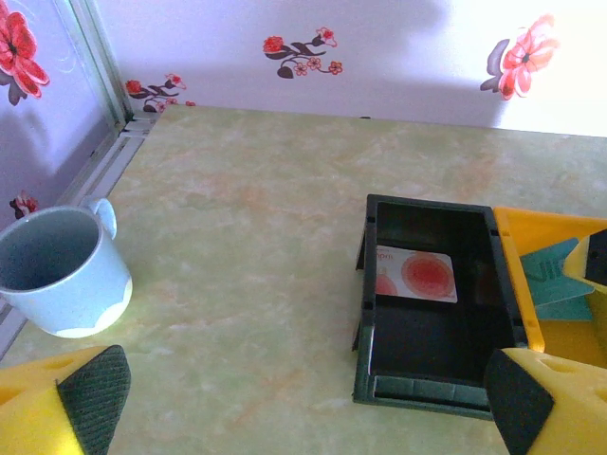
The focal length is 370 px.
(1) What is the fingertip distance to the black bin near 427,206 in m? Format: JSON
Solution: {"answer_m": 0.291}
